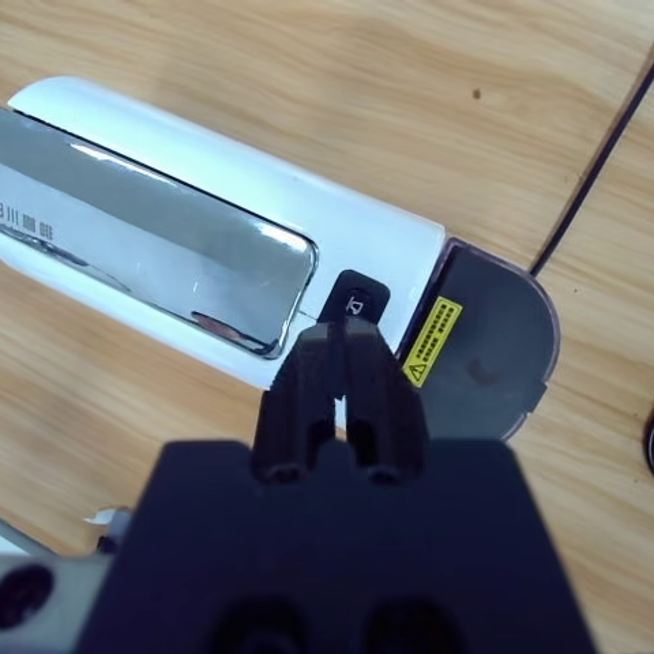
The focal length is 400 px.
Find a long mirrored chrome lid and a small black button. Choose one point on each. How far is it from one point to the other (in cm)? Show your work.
Long mirrored chrome lid: at (183, 251), depth ≈ 15.6 cm
Small black button: at (359, 296), depth ≈ 14.5 cm
Gap in the image plane ≈ 7.0 cm
Depth gap = 15.6 - 14.5 = 1.1 cm
Total distance = √(gap in the image plane² + depth gap²) = √(7.0² + 1.1²) = 7.1 cm
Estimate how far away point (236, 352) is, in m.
0.16
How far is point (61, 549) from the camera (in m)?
0.48
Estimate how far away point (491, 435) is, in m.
0.20
